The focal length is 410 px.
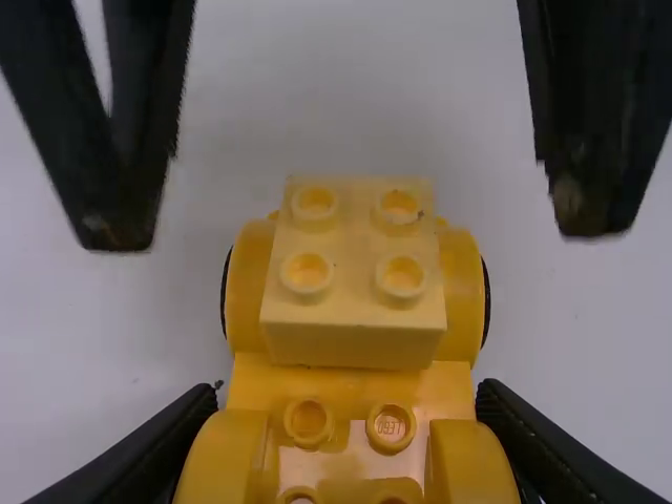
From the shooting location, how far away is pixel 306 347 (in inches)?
3.09

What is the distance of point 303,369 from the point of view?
87 millimetres

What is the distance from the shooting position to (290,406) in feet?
0.26

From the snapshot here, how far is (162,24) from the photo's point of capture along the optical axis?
0.246ft

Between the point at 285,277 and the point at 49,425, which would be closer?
the point at 285,277

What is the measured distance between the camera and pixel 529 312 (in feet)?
0.40

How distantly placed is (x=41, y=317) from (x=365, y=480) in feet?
0.33

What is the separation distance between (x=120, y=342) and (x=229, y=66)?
5.05 inches

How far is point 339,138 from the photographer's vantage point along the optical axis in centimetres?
15.7

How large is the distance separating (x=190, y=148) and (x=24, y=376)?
0.290 ft

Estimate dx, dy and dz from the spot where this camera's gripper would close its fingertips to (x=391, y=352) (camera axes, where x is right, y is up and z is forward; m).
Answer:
(0.008, 0.016, -0.017)

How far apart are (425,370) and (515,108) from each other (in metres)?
0.13

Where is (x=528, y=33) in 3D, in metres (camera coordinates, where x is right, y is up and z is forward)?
(0.034, 0.042, 0.076)

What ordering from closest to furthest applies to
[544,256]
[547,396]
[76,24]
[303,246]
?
[76,24] < [303,246] < [547,396] < [544,256]

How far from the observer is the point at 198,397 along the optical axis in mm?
84

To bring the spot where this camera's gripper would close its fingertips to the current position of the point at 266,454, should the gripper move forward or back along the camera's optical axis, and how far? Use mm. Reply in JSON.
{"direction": "back", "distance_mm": 18}

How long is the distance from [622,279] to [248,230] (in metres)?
0.12

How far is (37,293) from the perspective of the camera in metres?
0.12

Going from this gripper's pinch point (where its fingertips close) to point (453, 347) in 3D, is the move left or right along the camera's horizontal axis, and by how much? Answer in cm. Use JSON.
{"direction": "right", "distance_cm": 2.3}

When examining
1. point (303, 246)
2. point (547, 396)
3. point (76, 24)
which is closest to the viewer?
point (76, 24)

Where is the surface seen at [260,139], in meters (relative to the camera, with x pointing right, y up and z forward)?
(-0.032, 0.044, 0.156)

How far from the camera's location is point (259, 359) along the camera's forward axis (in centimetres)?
8.9

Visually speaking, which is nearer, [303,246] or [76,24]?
[76,24]

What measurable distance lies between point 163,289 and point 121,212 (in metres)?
0.06

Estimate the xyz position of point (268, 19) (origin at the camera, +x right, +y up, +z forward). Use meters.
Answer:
(-0.038, 0.118, 0.203)

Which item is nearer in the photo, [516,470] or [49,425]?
[516,470]

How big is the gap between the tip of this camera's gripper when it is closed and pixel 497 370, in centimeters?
4.4
